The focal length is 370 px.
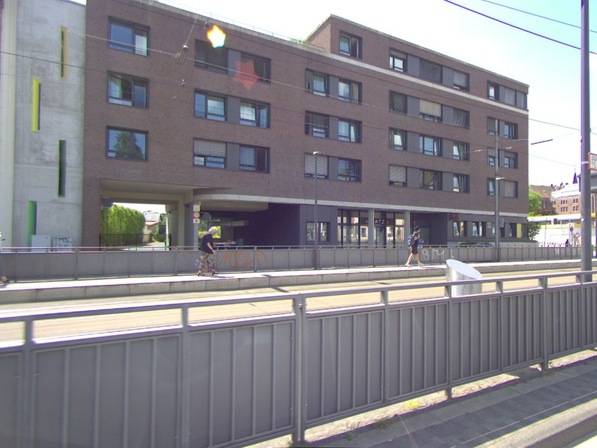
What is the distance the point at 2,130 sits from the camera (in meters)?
18.8

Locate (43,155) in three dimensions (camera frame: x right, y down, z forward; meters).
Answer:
(-12.95, -3.36, 19.57)

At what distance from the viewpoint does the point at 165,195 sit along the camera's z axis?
27632 mm

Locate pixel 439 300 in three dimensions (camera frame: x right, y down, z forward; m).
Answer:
(3.39, 1.77, 8.61)

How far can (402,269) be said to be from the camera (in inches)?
572

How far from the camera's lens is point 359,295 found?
9.76 m

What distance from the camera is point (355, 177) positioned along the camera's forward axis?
28388 mm

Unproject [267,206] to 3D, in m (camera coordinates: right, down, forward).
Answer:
(-2.51, -1.38, 30.93)

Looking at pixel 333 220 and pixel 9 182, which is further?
pixel 333 220

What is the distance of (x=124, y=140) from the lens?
25.3 m

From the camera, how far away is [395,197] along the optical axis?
2974cm

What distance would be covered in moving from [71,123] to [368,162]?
19339 mm

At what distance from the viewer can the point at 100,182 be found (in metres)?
23.2

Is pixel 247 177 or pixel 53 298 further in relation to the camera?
pixel 247 177

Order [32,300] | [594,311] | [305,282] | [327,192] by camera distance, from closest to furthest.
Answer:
[594,311] < [32,300] < [305,282] < [327,192]

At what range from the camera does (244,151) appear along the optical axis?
2444 cm

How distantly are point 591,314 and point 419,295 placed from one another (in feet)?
18.2

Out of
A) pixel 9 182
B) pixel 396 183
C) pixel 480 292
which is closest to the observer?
pixel 480 292

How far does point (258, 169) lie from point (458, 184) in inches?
786

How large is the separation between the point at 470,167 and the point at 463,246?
17.3 m

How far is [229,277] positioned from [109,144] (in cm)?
1815

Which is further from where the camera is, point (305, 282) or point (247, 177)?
point (247, 177)

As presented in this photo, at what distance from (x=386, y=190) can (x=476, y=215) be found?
447 inches
